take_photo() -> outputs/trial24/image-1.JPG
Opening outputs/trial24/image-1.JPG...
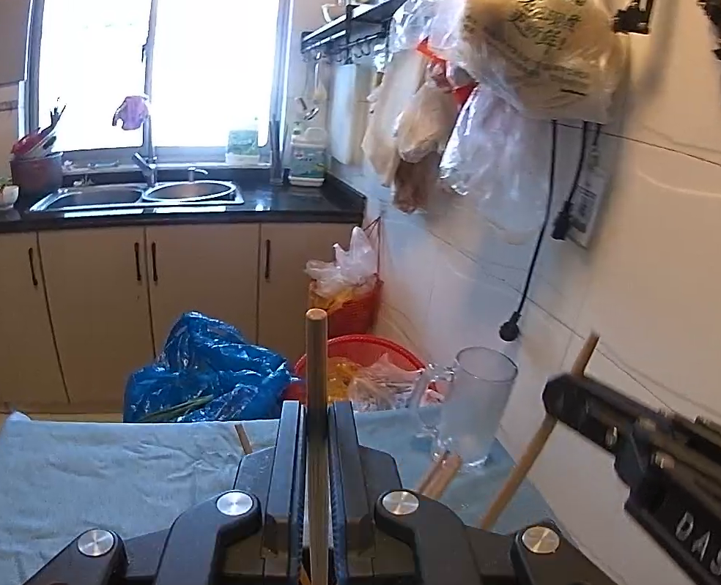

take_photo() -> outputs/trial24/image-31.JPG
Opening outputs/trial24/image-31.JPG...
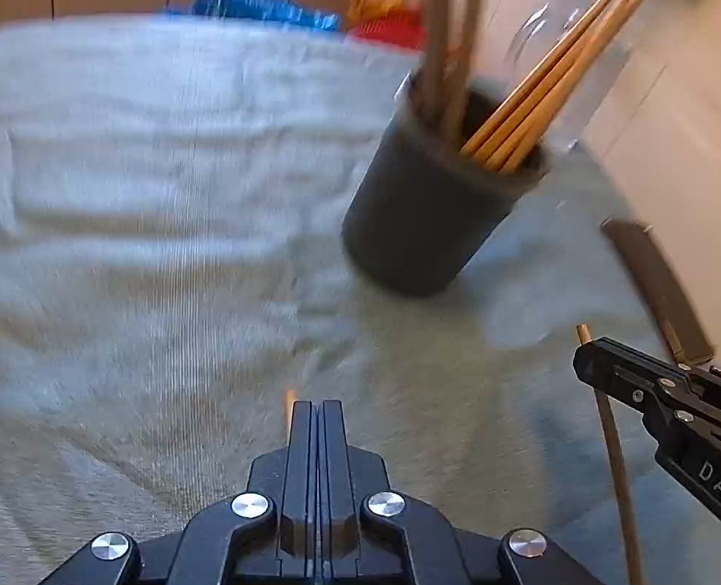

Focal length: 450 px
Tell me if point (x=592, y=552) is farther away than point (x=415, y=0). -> no
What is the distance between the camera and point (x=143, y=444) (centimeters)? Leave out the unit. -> 16.2
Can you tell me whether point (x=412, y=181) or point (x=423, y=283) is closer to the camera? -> point (x=412, y=181)
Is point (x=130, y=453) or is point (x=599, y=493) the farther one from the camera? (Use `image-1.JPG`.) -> point (x=599, y=493)
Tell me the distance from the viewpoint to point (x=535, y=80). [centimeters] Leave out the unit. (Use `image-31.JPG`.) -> 21.1
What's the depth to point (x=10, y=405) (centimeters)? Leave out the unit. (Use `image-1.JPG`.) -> 132.1
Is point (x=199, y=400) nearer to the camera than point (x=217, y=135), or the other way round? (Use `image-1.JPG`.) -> point (x=199, y=400)
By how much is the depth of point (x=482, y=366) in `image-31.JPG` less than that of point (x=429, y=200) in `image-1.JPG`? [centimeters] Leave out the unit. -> 82.5
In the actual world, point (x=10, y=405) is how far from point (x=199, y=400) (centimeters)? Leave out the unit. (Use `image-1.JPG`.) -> 116.4
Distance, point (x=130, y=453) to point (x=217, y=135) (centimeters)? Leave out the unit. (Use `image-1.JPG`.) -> 163.4
